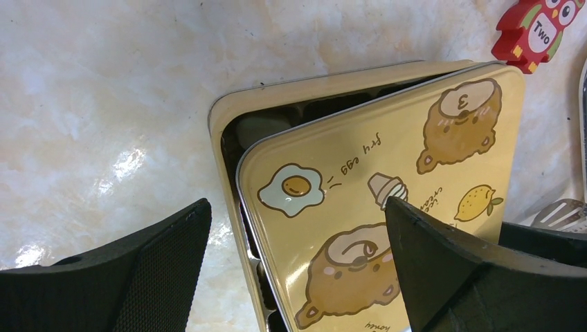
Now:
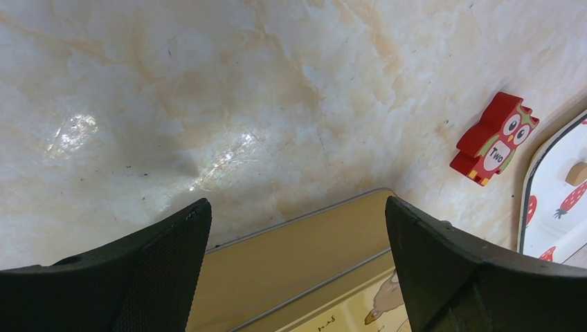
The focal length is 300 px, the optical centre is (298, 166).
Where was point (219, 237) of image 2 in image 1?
[264, 74]
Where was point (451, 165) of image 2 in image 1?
[493, 52]
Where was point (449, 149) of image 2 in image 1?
[489, 30]
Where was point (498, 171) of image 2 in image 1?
[546, 58]
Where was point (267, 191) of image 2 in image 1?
[310, 28]
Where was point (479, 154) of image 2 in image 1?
[521, 25]
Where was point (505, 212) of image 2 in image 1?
[562, 141]
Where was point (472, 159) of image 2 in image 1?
[514, 33]
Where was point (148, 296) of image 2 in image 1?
on the gripper
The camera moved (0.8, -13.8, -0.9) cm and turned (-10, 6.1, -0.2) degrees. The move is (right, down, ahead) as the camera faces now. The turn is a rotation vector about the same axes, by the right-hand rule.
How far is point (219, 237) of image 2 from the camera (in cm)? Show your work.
Same point in image 1: (264, 74)
Lens distortion: small
With the camera's turn undone = (264, 74) rotated by (10, -6.1, 0.2) degrees = (228, 10)
Shift in y = 10 - 237 = -227 px
Pixels from centre = 10 - 166 = -156 px
Depth = (focal length * move down - pixels from centre * move ahead) / shift = (300 * (-13.8) - (-156) * (-0.9)) / (-227) = (-4140 - 140.4) / (-227) = -4280.4 / (-227) = 18.9 cm
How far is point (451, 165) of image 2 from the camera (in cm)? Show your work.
Same point in image 1: (493, 52)
Lens distortion: small
With the camera's turn undone = (493, 52) rotated by (10, -6.1, 0.2) degrees = (465, -2)
Shift in y = -2 - 165 = -167 px
Pixels from centre = -2 - 166 = -168 px
Depth = (focal length * move down - pixels from centre * move ahead) / shift = (300 * (-13.8) - (-168) * (-0.9)) / (-167) = (-4140 - 151.2) / (-167) = -4291.2 / (-167) = 25.7 cm
